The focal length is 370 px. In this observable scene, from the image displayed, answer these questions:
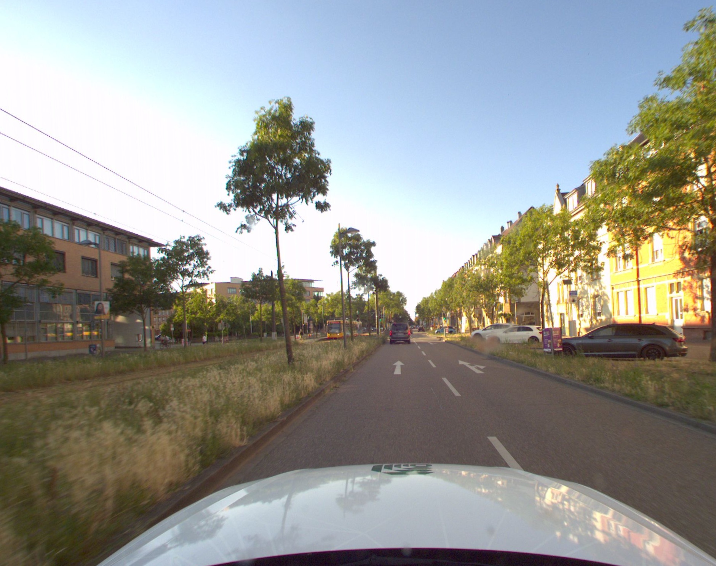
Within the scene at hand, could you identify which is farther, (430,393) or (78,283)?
(78,283)

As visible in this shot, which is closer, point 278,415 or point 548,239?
point 278,415

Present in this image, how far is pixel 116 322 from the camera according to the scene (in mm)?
51301

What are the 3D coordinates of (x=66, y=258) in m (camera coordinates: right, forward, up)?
(-28.17, 40.04, 2.15)

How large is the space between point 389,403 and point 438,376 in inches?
163

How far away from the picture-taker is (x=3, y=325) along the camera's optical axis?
26913 millimetres

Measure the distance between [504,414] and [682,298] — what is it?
2358cm

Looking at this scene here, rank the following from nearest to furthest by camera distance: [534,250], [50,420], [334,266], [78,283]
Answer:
[50,420]
[534,250]
[334,266]
[78,283]

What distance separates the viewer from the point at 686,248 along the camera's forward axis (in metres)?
9.77

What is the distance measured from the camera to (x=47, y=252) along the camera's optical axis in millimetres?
26529

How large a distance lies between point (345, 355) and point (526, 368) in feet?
21.9

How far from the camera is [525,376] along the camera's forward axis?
1022cm

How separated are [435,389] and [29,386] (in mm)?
12650

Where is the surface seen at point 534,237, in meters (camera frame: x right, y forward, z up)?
(10.37, 20.92, 2.60)

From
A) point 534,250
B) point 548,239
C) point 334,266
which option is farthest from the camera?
point 334,266

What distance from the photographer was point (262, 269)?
3874 cm

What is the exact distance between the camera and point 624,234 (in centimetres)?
1145

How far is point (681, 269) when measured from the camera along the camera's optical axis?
20797 mm

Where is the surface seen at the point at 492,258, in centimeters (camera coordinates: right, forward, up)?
(1291, 3415, 227)

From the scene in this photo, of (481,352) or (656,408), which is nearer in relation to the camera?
(656,408)

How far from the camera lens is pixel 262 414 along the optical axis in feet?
18.7

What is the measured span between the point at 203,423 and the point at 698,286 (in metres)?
26.6

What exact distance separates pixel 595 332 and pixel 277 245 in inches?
502
